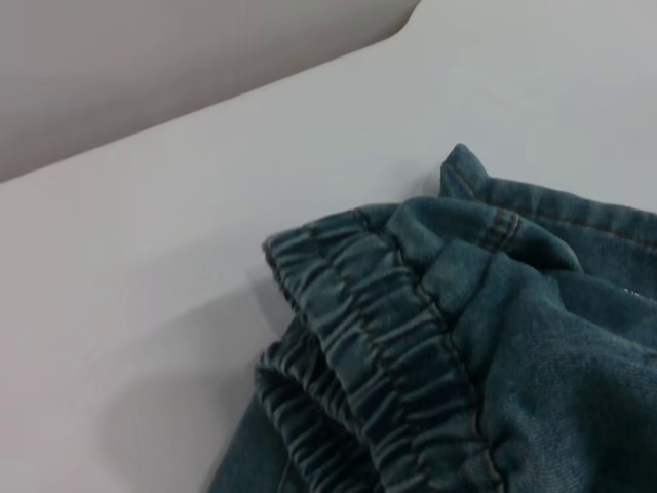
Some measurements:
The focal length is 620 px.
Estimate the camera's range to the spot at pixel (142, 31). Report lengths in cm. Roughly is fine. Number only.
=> 33
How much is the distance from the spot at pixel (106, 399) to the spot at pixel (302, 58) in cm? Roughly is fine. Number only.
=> 26
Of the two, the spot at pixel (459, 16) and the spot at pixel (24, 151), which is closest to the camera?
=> spot at pixel (24, 151)
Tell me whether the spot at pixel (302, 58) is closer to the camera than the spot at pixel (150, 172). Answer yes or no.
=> no
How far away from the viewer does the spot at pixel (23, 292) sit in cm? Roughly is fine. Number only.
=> 29
